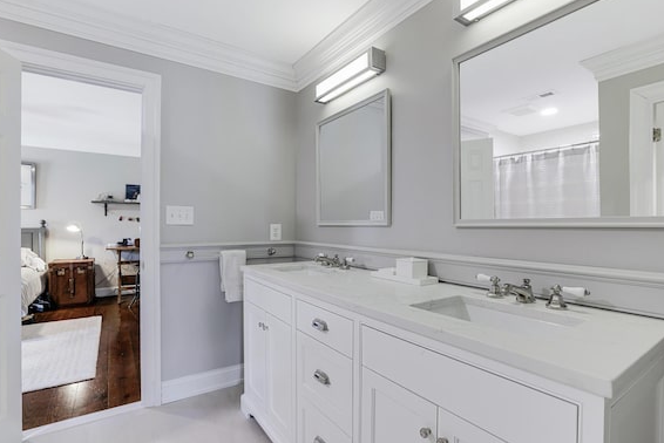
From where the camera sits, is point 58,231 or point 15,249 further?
point 58,231

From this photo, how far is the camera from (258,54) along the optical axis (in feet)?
7.98

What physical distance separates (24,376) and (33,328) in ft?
4.98

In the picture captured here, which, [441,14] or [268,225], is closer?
[441,14]

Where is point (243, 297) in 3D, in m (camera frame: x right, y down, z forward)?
(-0.56, 0.48, 2.19)

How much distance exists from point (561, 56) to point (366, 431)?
1.40 metres

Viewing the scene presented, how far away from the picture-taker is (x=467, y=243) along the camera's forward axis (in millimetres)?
1431

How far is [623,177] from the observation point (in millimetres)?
1003

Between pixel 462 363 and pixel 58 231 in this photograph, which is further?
pixel 58 231

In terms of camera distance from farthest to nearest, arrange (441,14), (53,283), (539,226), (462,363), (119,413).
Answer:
1. (53,283)
2. (119,413)
3. (441,14)
4. (539,226)
5. (462,363)

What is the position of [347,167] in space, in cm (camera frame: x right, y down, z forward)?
(10, -34, 217)

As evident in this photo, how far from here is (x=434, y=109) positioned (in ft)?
5.13

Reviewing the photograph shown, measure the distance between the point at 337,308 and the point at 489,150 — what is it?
0.87 m

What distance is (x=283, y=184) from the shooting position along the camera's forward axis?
2.68m

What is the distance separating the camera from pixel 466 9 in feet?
4.44

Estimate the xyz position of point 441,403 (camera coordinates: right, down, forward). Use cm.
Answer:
(27, 45, 85)

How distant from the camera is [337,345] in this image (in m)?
1.24

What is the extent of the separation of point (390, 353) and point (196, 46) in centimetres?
223

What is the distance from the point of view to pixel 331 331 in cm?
127

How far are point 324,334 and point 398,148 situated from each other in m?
1.00

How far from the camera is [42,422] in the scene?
1963mm

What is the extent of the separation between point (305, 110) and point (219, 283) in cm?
140

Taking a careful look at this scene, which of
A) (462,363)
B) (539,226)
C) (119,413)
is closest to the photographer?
(462,363)
